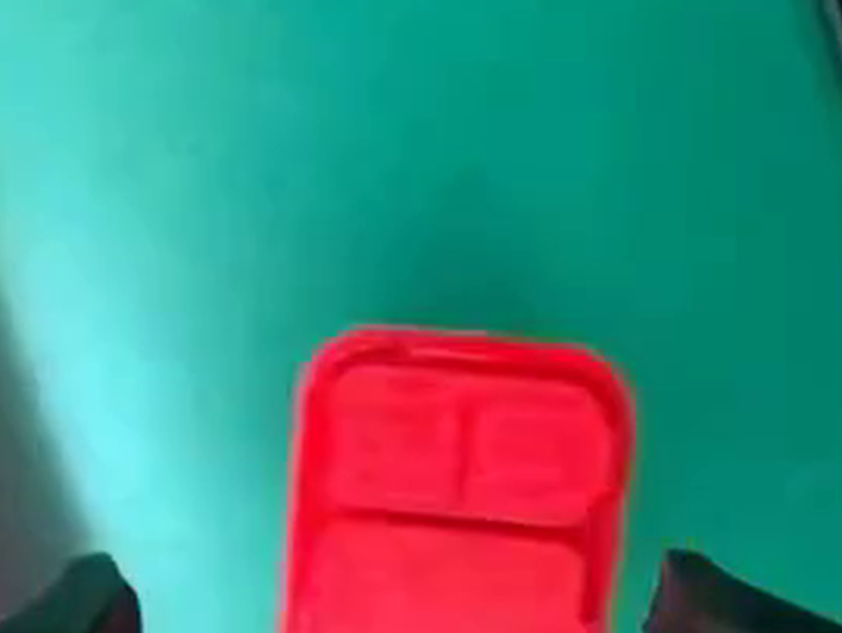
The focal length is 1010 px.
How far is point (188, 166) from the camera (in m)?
0.225
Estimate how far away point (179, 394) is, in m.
0.231
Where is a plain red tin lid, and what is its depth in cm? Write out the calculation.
Pixel: (453, 550)
Edge pixels: (284, 540), (613, 571)
Size in pixels = √((613 − 284)² + (571 − 540)²) = 330 px
Actual size ≈ 4.8 cm
Depth = focal length × actual size ÷ size in pixels = 1010 × 4.8 ÷ 330 = 14.7 cm
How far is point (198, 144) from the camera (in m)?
0.224
